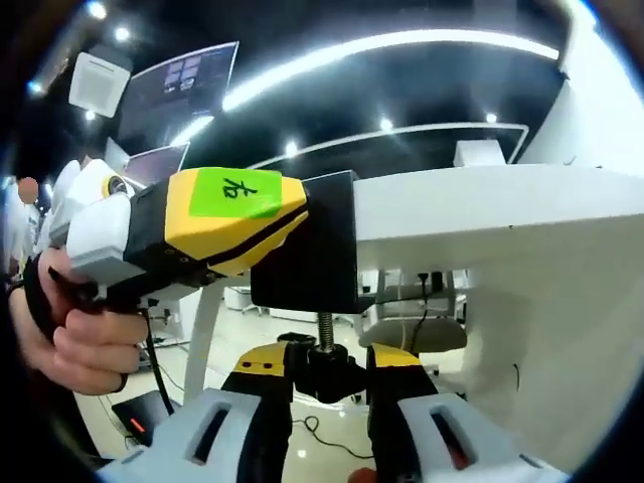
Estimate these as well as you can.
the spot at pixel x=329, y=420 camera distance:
73.3cm
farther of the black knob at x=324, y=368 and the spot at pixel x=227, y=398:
the black knob at x=324, y=368
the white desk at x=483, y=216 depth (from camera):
6.0cm
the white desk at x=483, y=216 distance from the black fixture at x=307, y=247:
6.6cm
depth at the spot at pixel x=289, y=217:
7.4cm
